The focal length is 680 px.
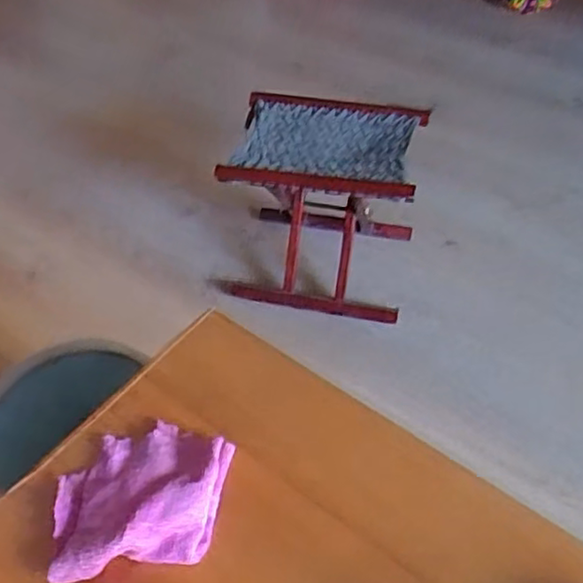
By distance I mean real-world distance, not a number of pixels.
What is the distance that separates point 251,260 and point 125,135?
17.13 inches

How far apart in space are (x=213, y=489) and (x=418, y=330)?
0.768 meters

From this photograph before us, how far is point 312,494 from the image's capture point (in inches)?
22.31

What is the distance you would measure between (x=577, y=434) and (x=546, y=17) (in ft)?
4.272

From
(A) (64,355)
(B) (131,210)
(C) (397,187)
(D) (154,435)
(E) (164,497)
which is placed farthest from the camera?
(B) (131,210)

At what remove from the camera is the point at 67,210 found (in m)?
1.451

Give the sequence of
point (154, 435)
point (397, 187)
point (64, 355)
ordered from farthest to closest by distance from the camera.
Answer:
point (397, 187) → point (64, 355) → point (154, 435)

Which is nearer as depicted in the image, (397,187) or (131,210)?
(397,187)

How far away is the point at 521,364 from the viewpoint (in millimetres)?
1209

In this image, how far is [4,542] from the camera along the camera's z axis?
0.562m

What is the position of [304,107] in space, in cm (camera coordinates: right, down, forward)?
(2.3, -31.4, 115.2)

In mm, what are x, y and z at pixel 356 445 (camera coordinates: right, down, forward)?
(56, 132, 586)

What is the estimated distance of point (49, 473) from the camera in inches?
23.07

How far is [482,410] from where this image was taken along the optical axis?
1.133 meters

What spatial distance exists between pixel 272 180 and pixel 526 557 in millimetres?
723

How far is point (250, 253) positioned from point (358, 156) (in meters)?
0.420

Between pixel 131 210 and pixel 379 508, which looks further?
pixel 131 210

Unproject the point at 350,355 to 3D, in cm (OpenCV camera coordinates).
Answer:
(10.4, 11.2, 119.3)

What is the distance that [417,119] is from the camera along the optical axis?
44.38 inches

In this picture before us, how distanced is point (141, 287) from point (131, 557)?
0.783 m

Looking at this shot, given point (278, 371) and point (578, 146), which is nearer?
point (278, 371)

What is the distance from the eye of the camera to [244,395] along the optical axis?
634mm

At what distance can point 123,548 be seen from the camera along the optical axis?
1.690 feet
